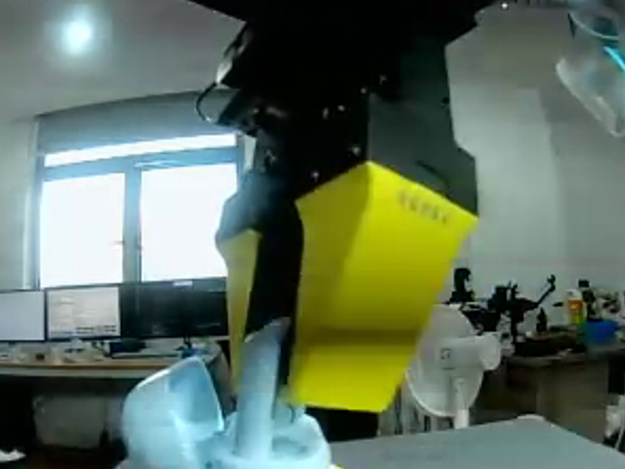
**Question:** Estimate the distance between the camera and pixel (117, 155).
A: 3.1 metres
B: 5.9 metres
**Answer:** A: 3.1 metres

**Question:** Estimate the distance between the camera and pixel (463, 457).
A: 0.3 metres
B: 0.5 metres
**Answer:** B: 0.5 metres

**Question:** Estimate the distance between the camera and pixel (79, 425).
A: 1.4 metres
B: 4.2 metres
C: 0.8 metres
D: 2.5 metres
**Answer:** D: 2.5 metres

**Question:** Estimate the distance between the camera and pixel (34, 191).
A: 1.4 metres
B: 3.0 metres
C: 0.6 metres
D: 0.3 metres
**Answer:** B: 3.0 metres

**Question:** Estimate the distance between the camera and pixel (34, 3).
A: 1.9 metres
B: 3.2 metres
**Answer:** A: 1.9 metres

**Question:** Estimate the distance between the camera and pixel (165, 339).
A: 2.4 metres
B: 1.1 metres
C: 5.3 metres
D: 11.7 metres
**Answer:** A: 2.4 metres

**Question:** Measure how much further back pixel (503, 47) is relative to the small light-blue earbud at (262, 381).
A: 1.3 metres
B: 2.7 metres
**Answer:** B: 2.7 metres

**Question:** Measure the straight-line distance from the small light-blue earbud at (262, 381) to pixel (463, 457).
A: 0.3 metres
B: 0.6 metres
**Answer:** B: 0.6 metres

